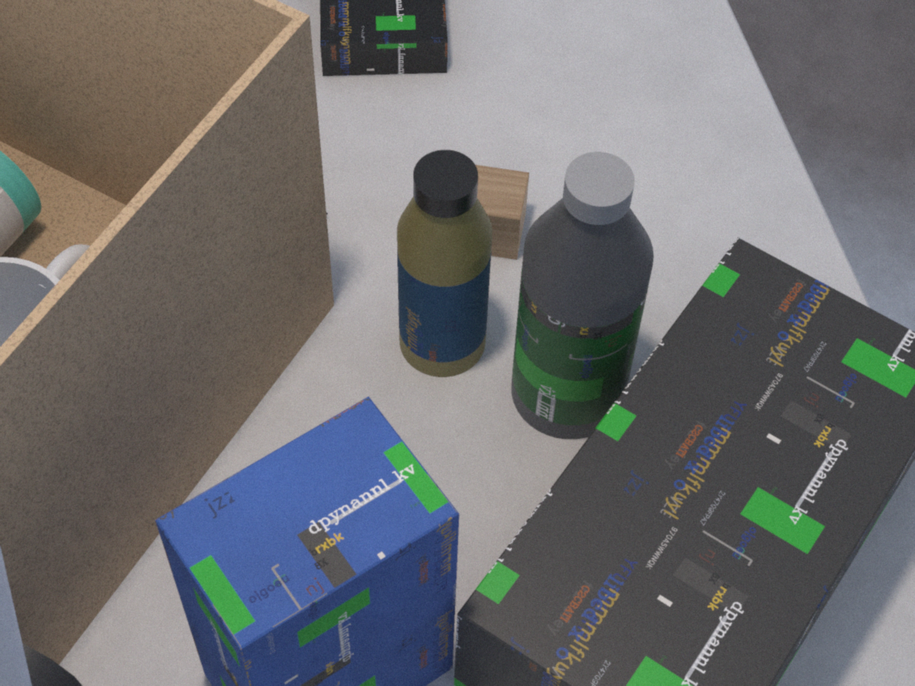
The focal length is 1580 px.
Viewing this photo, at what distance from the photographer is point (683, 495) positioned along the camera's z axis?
0.699 meters

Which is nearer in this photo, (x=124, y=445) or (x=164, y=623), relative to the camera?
(x=124, y=445)

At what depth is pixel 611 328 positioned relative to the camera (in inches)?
28.71

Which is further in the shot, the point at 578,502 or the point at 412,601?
the point at 578,502

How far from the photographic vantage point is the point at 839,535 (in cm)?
69.0

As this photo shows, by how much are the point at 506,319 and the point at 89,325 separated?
11.35 inches

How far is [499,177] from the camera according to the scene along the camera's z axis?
33.74 inches

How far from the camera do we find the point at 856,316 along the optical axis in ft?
2.469

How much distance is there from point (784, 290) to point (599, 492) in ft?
0.473

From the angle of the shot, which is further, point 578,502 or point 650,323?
point 650,323

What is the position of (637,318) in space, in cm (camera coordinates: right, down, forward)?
(8.4, -1.1, 74.1)

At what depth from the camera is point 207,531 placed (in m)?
0.601

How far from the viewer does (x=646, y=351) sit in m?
0.843

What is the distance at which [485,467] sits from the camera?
2.637 ft

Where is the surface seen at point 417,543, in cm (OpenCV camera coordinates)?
(-1.5, 7.6, 60.4)

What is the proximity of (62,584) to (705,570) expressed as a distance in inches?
11.20

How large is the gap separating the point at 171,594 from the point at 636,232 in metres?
0.283
